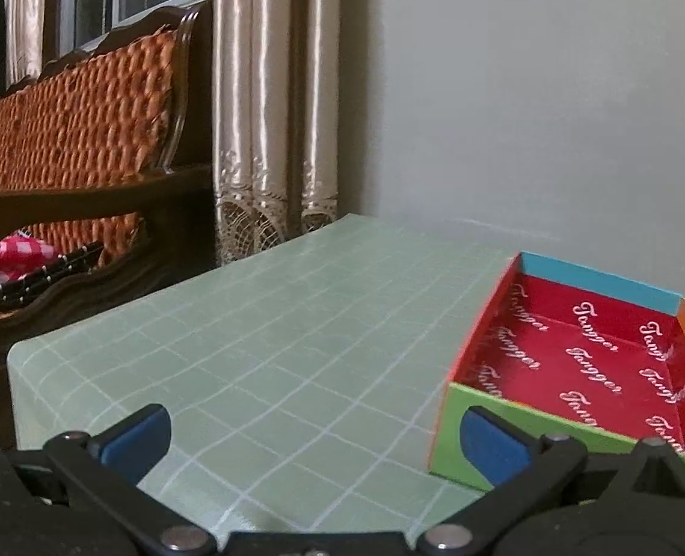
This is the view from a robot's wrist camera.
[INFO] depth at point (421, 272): 18.8 inches.
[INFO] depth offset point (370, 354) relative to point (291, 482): 4.8 inches.
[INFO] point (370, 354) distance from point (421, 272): 7.1 inches.
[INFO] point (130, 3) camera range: 42.6 inches.
